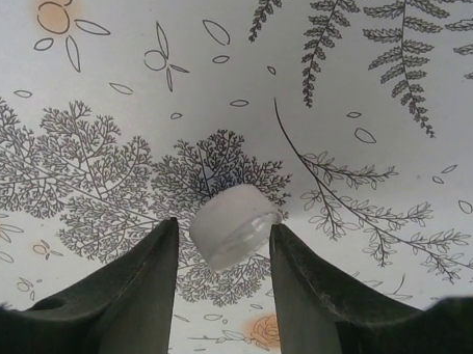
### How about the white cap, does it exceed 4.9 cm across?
Nope.

